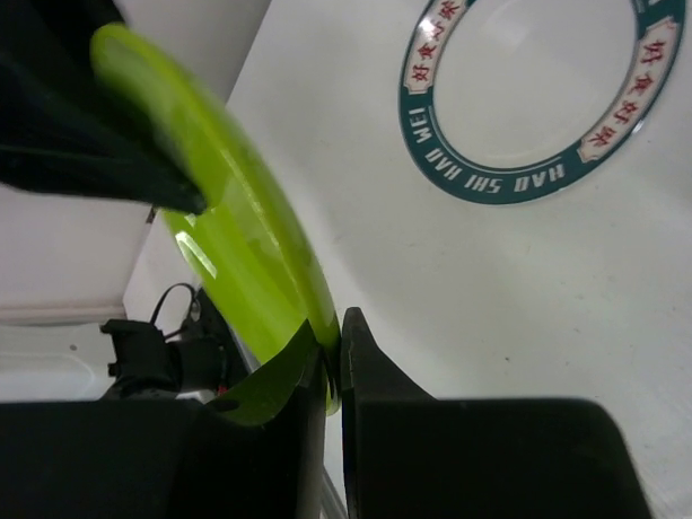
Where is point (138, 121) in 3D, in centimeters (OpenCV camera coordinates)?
(-8.0, -5.3, 17.1)

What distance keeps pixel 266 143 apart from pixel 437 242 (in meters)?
0.258

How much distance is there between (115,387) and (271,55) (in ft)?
1.262

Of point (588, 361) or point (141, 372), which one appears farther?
point (141, 372)

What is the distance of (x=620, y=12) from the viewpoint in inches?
9.49

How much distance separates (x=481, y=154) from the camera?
30.1 cm

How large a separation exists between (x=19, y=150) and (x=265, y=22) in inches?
16.30

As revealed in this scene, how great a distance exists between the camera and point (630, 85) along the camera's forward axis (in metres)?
0.236

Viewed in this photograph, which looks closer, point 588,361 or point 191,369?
point 588,361

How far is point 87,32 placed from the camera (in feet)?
0.534

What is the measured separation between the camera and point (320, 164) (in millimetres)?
431

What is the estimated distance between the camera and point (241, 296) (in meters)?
0.203

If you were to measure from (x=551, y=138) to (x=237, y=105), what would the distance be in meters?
0.401

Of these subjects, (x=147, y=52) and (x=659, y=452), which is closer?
(x=147, y=52)

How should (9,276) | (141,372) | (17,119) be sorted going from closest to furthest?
(17,119)
(141,372)
(9,276)

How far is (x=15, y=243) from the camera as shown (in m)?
0.635

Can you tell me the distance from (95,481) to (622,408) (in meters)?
0.274

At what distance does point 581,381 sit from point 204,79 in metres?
0.590

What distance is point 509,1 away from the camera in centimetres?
28.9

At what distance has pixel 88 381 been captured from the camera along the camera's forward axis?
421mm

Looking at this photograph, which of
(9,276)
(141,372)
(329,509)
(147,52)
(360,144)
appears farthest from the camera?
(9,276)

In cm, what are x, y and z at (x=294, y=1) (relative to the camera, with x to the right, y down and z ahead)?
(-5.5, -27.4, 47.1)

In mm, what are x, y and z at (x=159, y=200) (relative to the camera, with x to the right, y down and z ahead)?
(-80, -25, 191)
